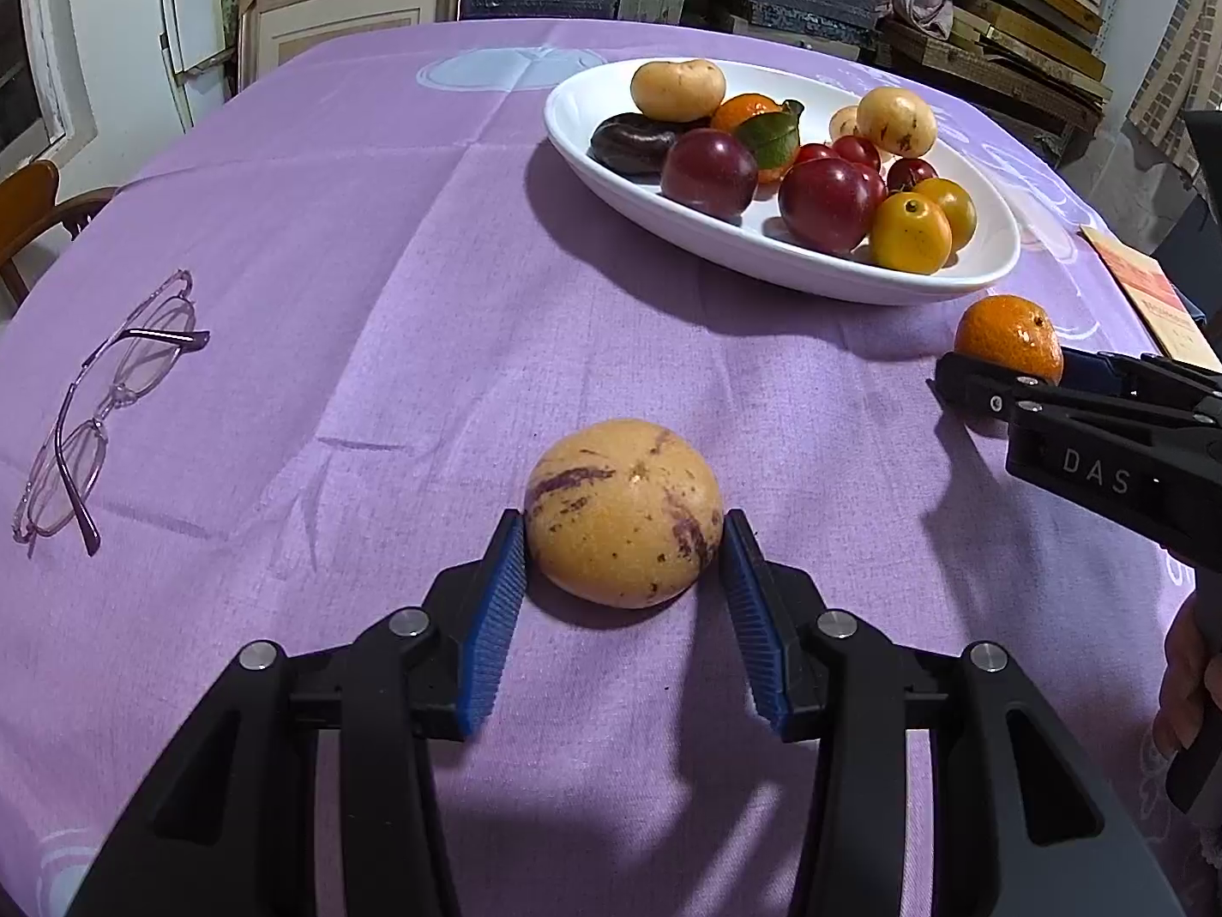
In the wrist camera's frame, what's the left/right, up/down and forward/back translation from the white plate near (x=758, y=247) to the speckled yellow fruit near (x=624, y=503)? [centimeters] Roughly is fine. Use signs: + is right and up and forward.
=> -4, -7, -6
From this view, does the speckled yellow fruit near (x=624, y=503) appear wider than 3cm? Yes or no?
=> Yes.
